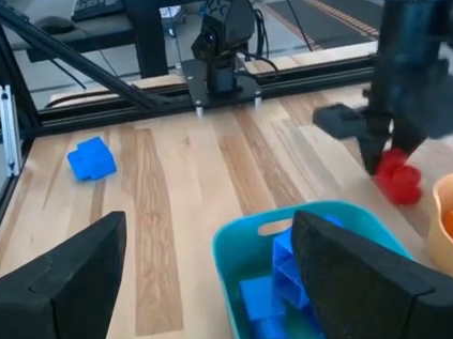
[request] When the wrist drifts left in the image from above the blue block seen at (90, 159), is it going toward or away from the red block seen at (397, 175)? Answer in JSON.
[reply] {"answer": "away from"}
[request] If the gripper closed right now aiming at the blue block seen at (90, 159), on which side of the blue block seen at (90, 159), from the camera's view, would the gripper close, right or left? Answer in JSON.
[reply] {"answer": "right"}
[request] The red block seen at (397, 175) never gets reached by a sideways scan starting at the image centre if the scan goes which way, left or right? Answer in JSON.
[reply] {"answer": "left"}
